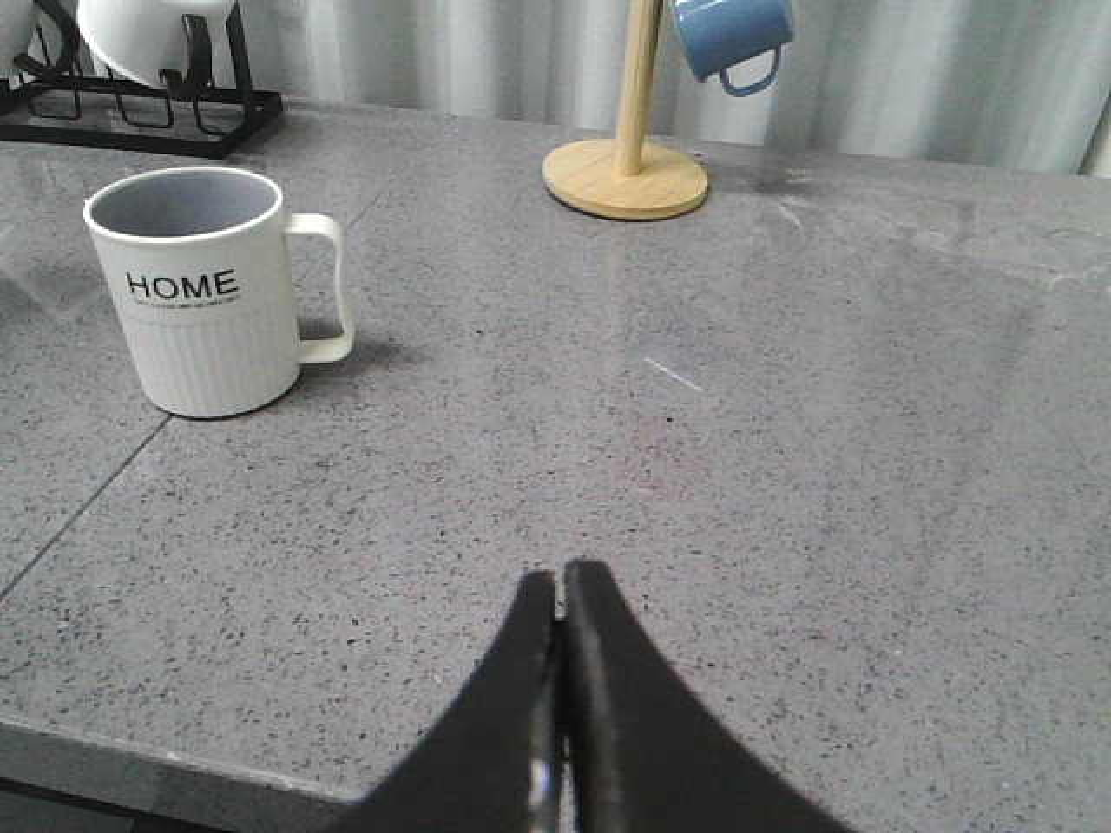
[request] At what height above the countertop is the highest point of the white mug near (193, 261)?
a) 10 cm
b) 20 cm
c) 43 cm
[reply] a)
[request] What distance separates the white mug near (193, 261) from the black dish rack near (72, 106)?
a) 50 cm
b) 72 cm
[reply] a)
